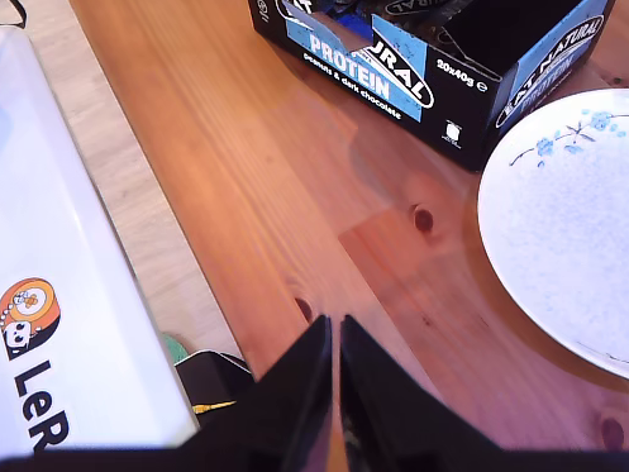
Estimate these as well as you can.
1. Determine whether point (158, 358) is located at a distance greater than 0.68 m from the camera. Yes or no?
no
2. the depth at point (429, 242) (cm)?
36.5
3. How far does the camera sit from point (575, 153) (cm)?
36.8
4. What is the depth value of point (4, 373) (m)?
0.328
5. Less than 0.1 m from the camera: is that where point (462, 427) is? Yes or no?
yes
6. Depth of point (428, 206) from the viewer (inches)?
14.8
